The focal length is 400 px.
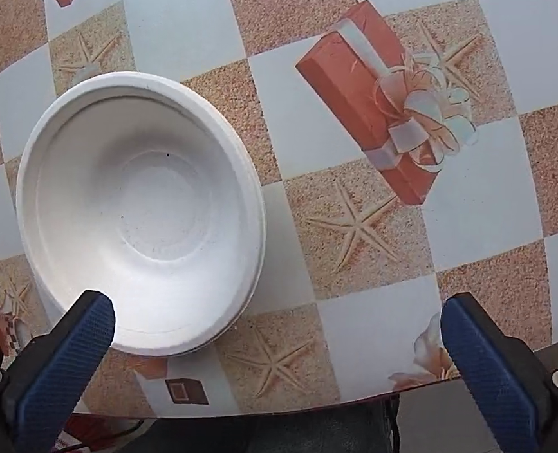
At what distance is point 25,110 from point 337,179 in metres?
0.210

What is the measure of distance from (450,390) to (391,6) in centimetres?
85.0

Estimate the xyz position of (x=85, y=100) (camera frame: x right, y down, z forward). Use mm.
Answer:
(-89, -56, 160)

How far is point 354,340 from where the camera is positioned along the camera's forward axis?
206 mm

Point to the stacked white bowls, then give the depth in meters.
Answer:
[141, 214], 0.211 meters

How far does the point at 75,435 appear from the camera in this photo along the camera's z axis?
2.569 ft

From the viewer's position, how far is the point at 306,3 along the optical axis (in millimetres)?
179

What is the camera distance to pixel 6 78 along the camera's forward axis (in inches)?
8.68

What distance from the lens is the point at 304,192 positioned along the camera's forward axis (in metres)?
0.198

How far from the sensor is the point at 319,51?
7.21 inches

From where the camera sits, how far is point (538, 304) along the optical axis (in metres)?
0.183

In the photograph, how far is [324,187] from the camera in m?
0.196

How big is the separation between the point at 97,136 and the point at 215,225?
7.7 cm

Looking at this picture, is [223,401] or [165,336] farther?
[223,401]

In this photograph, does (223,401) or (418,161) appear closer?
(418,161)

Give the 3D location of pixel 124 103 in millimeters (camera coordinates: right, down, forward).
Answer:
(-71, -55, 166)

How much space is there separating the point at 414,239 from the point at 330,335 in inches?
2.68
